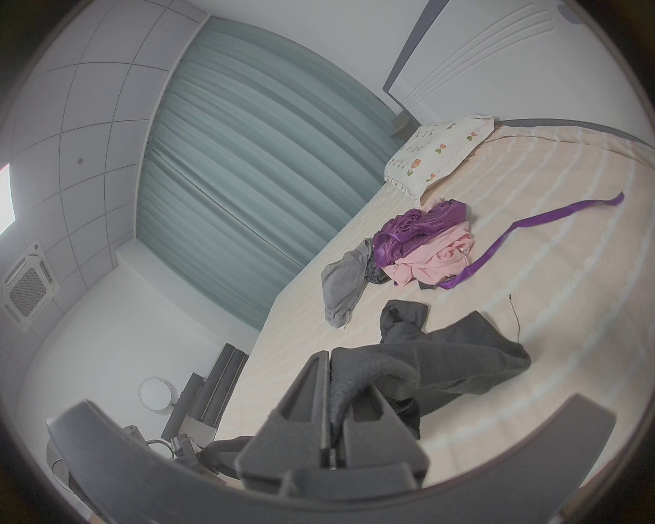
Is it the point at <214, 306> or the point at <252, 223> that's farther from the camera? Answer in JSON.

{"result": "point at <214, 306>"}

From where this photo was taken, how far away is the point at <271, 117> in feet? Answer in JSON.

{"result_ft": 4.0}

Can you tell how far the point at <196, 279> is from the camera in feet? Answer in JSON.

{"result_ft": 7.7}

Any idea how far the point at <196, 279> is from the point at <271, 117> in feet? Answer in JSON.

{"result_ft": 8.0}

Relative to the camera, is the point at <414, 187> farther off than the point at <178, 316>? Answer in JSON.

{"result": false}

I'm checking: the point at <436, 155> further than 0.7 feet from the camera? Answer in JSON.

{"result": true}

